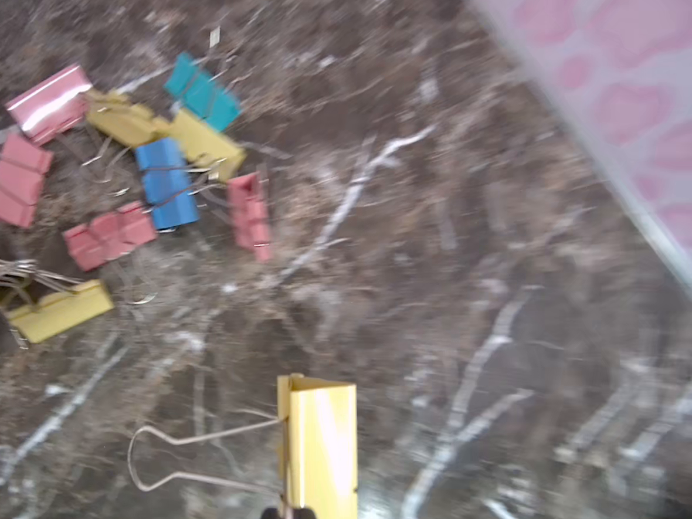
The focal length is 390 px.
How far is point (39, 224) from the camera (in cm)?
25.5
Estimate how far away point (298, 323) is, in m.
0.287
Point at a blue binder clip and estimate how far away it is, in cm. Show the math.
Position in the image: (197, 92)
Endpoints: (173, 69), (230, 122)
Apparent size = sqrt((230 - 173)^2 + (122 - 69)^2) = 78 px
Physical size ≈ 5.3 cm
Depth = focal length * physical size / apparent size = 390 * 5.3 / 78 = 26.5 cm
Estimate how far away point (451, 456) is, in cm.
29.9
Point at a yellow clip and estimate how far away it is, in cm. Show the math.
Position in the image: (204, 146)
Endpoints: (170, 123), (237, 168)
Apparent size = sqrt((237 - 170)^2 + (168 - 123)^2) = 81 px
Physical size ≈ 5.3 cm
Depth = focal length * physical size / apparent size = 390 * 5.3 / 81 = 25.5 cm
